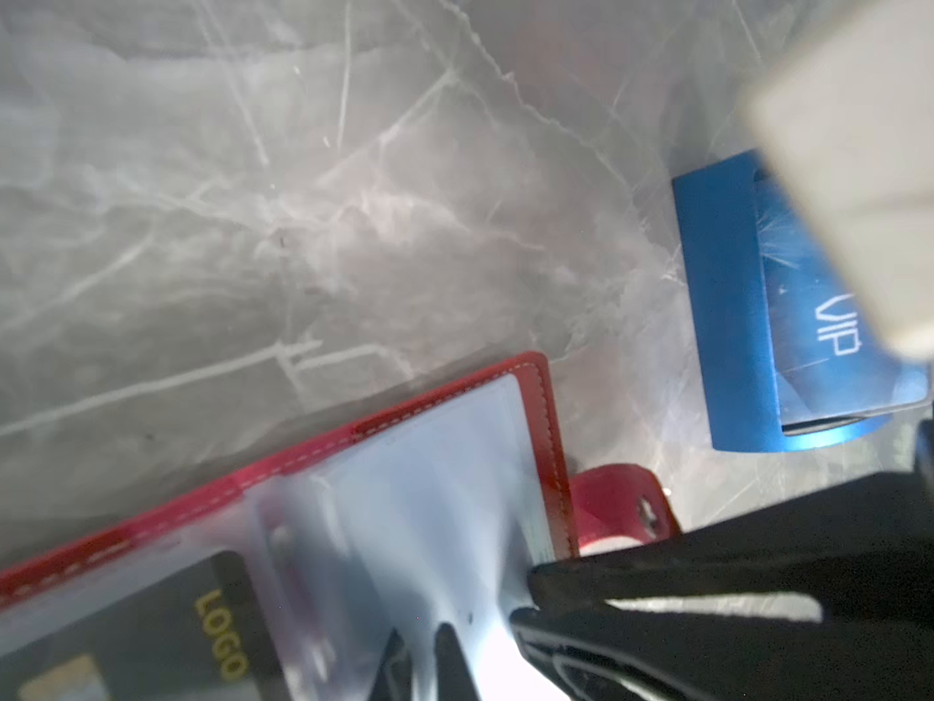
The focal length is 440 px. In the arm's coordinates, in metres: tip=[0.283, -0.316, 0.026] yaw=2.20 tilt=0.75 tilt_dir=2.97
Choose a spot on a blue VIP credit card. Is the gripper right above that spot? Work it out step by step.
Blue VIP credit card: pixel (831, 328)
Going straight down, the gripper lands at: (411, 621)
Offset right in the image ≈ 0.150 m
Offset up in the image ≈ 0.073 m
Image right, in the arm's axes = (cos(yaw), sin(yaw)) = (cos(2.20), sin(2.20)) = (-0.589, 0.808)
Image up, in the arm's axes = (-sin(yaw), cos(yaw)) = (-0.808, -0.589)
Move = offset right × image right + offset up × image up = 0.150 × (-0.589, 0.808) + 0.073 × (-0.808, -0.589) = (-0.147, 0.078) m
New position = tip + move = (0.283, -0.316) + (-0.147, 0.078) = (0.136, -0.238) m
Length of the move = √((-0.147)² + 0.078²) = 0.166 m
Lined up (within 0.02 m)? 0.166 ≥ 0.02, so no
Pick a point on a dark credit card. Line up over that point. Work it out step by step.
Dark credit card: pixel (131, 668)
Going straight down, the gripper lands at: (411, 621)
Offset right in the image ≈ -0.055 m
Offset up in the image ≈ 0.010 m (measured parallel to the ground, though from here the point appears below the landing spot)
Image right, in the arm's axes = (cos(yaw), sin(yaw)) = (cos(2.20), sin(2.20)) = (-0.589, 0.808)
Image up, in the arm's axes = (-sin(yaw), cos(yaw)) = (-0.808, -0.589)
Move = offset right × image right + offset up × image up = -0.055 × (-0.589, 0.808) + 0.010 × (-0.808, -0.589) = (0.024, -0.050) m
New position = tip + move = (0.283, -0.316) + (0.024, -0.050) = (0.307, -0.366) m
Length of the move = √(0.024² + (-0.050)²) = 0.055 m
Lined up already (within 0.02 m)? 0.055 ≥ 0.02, so no
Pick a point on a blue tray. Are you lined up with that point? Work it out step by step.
Blue tray: pixel (722, 305)
Going straight down, the gripper lands at: (411, 621)
Offset right in the image ≈ 0.125 m
Offset up in the image ≈ 0.082 m
Image right, in the arm's axes = (cos(yaw), sin(yaw)) = (cos(2.20), sin(2.20)) = (-0.589, 0.808)
Image up, in the arm's axes = (-sin(yaw), cos(yaw)) = (-0.808, -0.589)
Move = offset right × image right + offset up × image up = 0.125 × (-0.589, 0.808) + 0.082 × (-0.808, -0.589) = (-0.140, 0.053) m
New position = tip + move = (0.283, -0.316) + (-0.140, 0.053) = (0.143, -0.263) m
Length of the move = √((-0.140)² + 0.053²) = 0.150 m
Lined up (within 0.02 m)? 0.150 ≥ 0.02, so no
